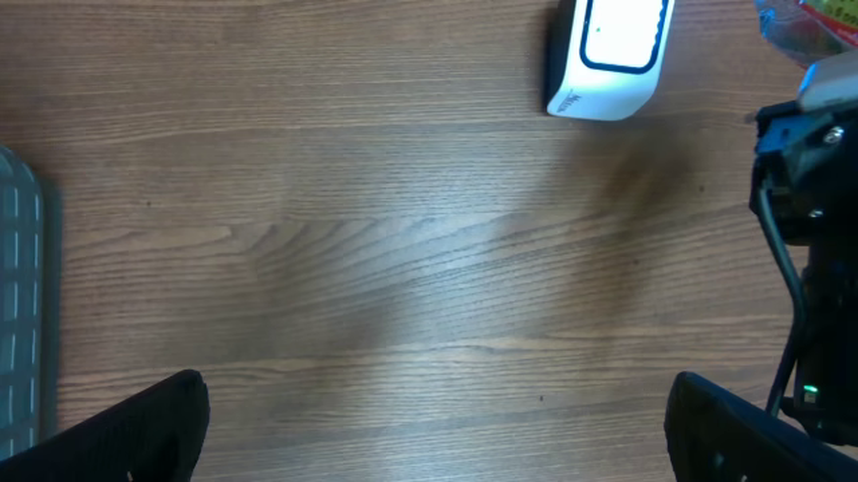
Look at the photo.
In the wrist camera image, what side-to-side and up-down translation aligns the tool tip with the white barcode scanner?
15.4 cm right; 7.1 cm up.
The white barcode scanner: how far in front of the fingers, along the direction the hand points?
34.7 cm.
